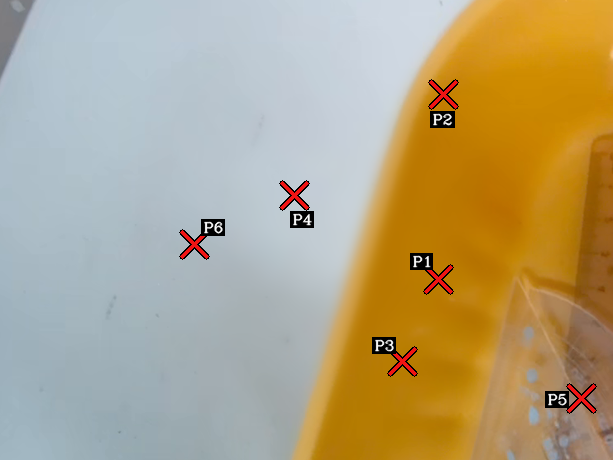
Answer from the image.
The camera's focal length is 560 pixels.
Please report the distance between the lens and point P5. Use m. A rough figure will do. approx. 0.15 m
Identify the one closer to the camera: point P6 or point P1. point P1
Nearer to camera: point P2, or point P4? point P2
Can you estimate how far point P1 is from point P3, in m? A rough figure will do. approx. 0.02 m
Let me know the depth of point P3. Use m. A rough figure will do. approx. 0.14 m
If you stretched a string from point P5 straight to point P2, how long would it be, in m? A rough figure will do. approx. 0.09 m
